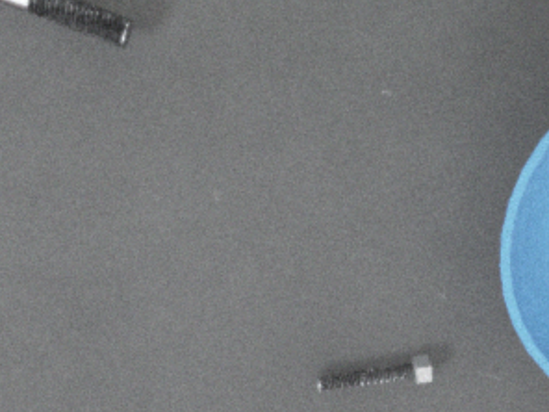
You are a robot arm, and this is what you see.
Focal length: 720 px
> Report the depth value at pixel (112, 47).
23.9 centimeters.
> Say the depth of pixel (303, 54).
24.1 centimeters.
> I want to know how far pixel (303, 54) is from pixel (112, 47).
6.3 centimeters.
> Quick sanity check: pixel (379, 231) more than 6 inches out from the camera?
Yes.
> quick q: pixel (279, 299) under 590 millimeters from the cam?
Yes.
